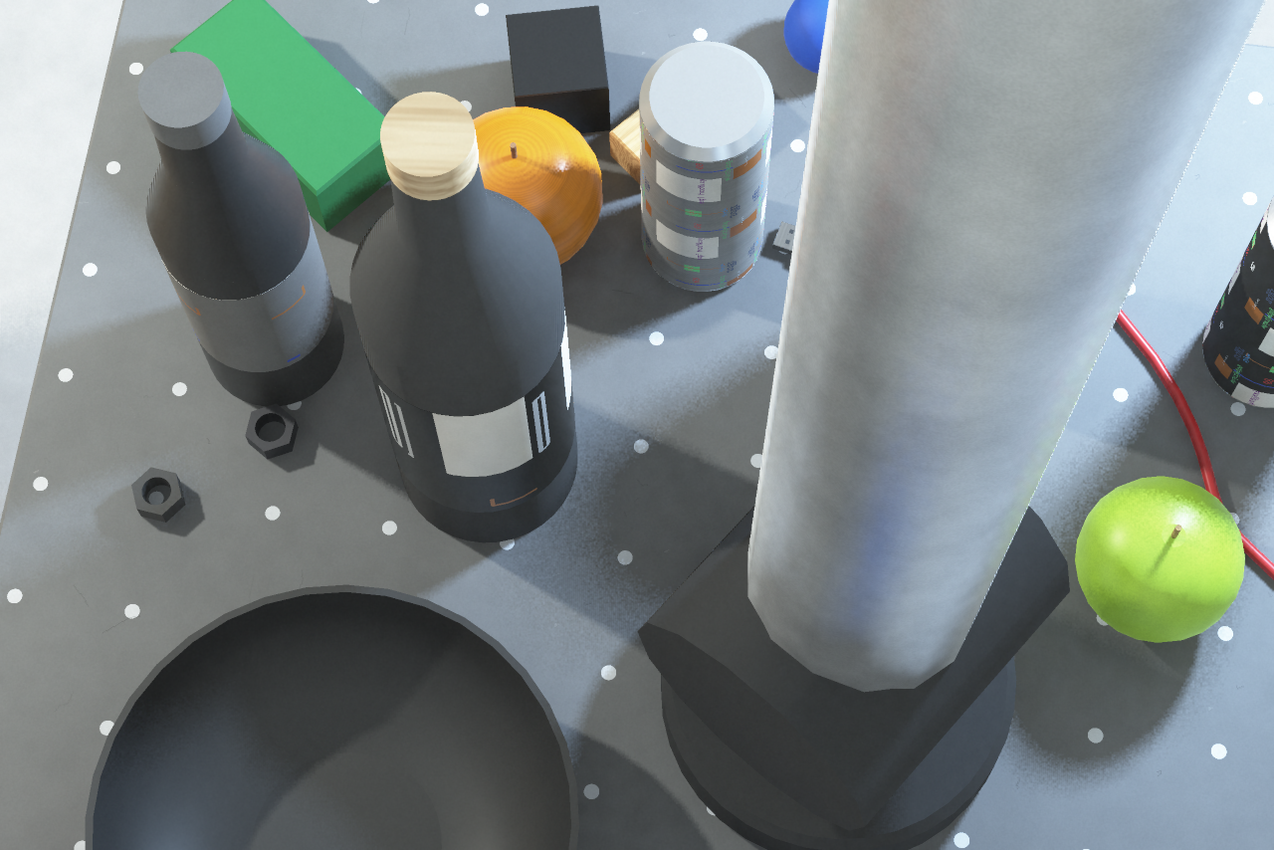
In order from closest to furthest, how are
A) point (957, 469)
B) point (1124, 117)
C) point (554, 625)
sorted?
point (1124, 117)
point (957, 469)
point (554, 625)

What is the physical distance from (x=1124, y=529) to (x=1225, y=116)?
0.231 m

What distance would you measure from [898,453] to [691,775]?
38.6 cm

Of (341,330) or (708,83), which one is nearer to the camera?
(708,83)

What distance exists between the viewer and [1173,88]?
466 mm

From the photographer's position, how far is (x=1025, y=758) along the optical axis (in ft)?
3.402

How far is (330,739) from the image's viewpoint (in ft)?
3.405

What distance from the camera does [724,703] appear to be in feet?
3.014

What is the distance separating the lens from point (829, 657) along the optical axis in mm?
848

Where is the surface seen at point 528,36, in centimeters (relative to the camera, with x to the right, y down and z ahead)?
(-4.8, -17.0, 111.0)

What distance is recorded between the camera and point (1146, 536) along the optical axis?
3.300 feet

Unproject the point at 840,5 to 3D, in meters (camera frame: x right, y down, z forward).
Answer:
(0.040, -0.082, 0.497)

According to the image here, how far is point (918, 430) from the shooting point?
2.081 feet

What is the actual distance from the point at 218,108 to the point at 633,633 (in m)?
0.297

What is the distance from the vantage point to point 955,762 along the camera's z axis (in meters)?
1.001

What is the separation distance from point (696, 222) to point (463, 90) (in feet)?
0.533

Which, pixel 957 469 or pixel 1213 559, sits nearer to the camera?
pixel 957 469
